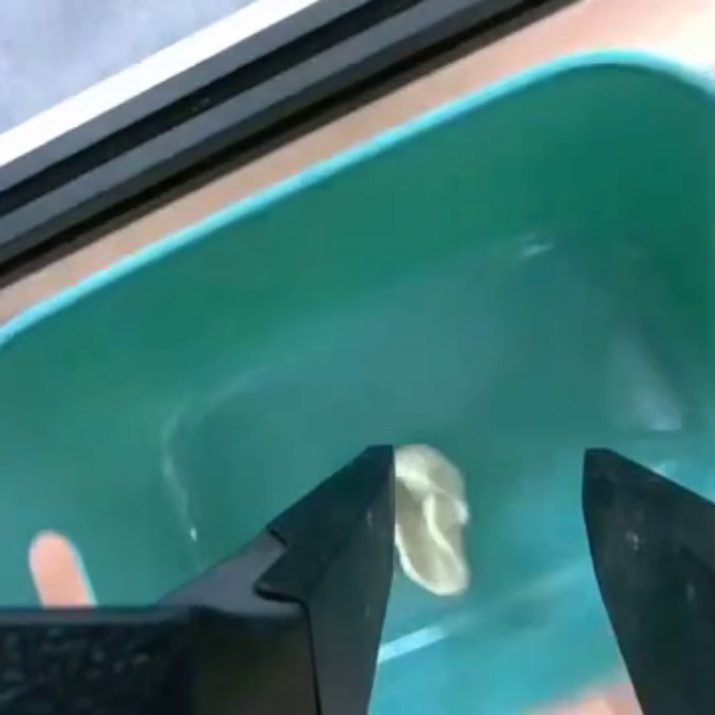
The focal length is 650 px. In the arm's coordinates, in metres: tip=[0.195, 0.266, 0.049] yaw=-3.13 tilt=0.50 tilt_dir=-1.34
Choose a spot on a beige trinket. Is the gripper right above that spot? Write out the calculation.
Beige trinket: pixel (428, 521)
Where the gripper would land: (499, 468)
Error right in the picture ≈ -0.017 m
Error up in the picture ≈ -0.012 m
Picture right, in the arm's axes = (cos(yaw), sin(yaw)) = (cos(-3.13), sin(-3.13)) = (-1.000, -0.012)
Picture up, in the arm's axes = (-sin(yaw), cos(yaw)) = (0.012, -1.000)
Move = error right × picture right + error up × picture up = -0.017 × (-1.000, -0.012) + (-0.012) × (0.012, -1.000) = (0.017, 0.012) m
Goal = tip + move = (0.195, 0.266) + (0.017, 0.012) = (0.212, 0.278) m
Length of the move = √(0.017² + 0.012²) = 0.021 m
Lined up (within 0.02 m)? 0.021 ≥ 0.02, so no
